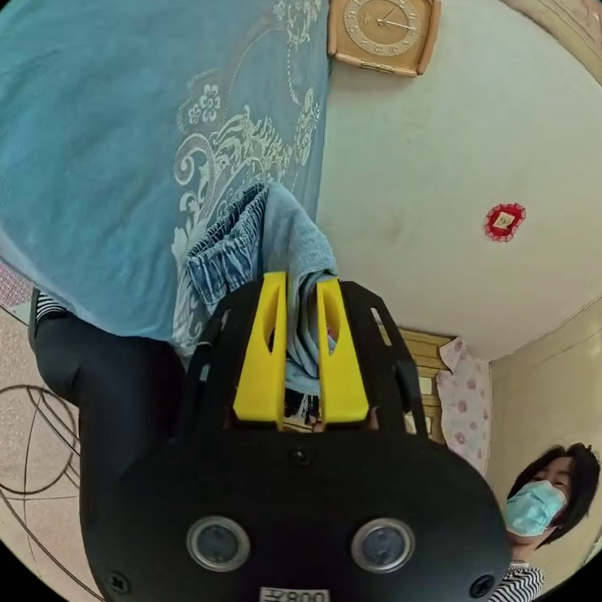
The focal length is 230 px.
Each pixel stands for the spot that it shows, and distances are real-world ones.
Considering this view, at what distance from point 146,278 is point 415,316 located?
2.265m

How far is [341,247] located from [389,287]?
574 mm

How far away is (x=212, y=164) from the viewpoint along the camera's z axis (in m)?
0.227

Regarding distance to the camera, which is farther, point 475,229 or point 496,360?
point 496,360

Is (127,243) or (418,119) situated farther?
(418,119)

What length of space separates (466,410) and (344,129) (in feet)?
8.544

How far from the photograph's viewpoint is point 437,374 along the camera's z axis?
6.632ft

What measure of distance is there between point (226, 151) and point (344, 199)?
42.92 inches

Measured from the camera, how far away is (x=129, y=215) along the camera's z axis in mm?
140

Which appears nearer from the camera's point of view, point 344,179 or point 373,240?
point 344,179

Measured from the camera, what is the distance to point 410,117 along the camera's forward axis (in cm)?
72.6

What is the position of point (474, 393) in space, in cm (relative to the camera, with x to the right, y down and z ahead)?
(184.6, 103.0, 192.6)

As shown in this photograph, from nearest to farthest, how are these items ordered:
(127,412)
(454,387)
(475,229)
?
(127,412)
(475,229)
(454,387)

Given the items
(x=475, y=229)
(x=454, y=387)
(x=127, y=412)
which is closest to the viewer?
(x=127, y=412)

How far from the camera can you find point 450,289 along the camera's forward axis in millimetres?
1612

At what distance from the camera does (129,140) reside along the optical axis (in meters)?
0.111

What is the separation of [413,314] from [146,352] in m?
2.206

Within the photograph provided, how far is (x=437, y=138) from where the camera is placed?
2.511ft

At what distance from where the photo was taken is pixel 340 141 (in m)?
0.917

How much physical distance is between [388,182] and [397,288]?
966 millimetres

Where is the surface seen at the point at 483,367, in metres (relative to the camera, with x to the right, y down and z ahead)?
(2.327, 0.900, 2.317)

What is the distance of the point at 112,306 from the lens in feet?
0.517

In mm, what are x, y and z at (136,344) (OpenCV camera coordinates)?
(-192, 53, 226)
